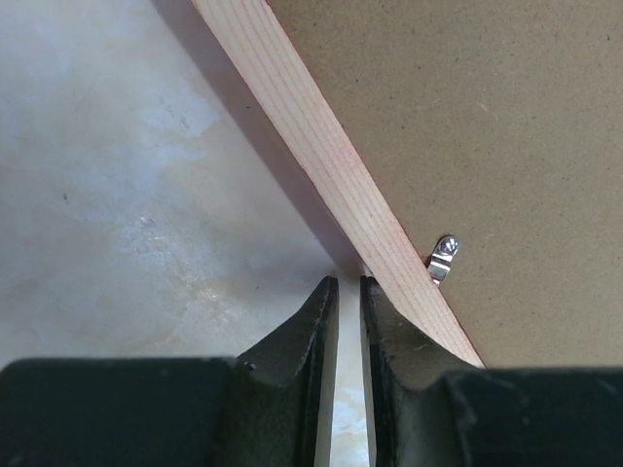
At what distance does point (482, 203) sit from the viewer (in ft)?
0.460

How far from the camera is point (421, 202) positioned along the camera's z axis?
0.138 m

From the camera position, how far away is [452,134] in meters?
0.131

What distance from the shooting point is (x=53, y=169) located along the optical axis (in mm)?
130

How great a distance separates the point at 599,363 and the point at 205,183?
173mm

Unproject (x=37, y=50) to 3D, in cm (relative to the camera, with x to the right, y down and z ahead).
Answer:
(-7.4, -5.0, 11.9)

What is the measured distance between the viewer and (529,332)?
0.522ft

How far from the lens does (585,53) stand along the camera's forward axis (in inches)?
4.91

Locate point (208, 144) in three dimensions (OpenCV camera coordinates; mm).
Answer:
(-31, -27, 133)

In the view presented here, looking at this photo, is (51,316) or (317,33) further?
(51,316)

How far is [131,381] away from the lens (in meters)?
0.034

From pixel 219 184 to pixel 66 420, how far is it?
0.359 feet

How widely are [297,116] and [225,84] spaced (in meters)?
0.027

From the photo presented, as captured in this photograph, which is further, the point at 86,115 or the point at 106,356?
the point at 106,356

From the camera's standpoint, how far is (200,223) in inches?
5.53

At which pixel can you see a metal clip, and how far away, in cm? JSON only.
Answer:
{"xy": [443, 256], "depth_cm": 14.6}

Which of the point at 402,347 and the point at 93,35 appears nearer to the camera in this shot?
the point at 402,347

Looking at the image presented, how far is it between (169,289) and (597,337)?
168 millimetres
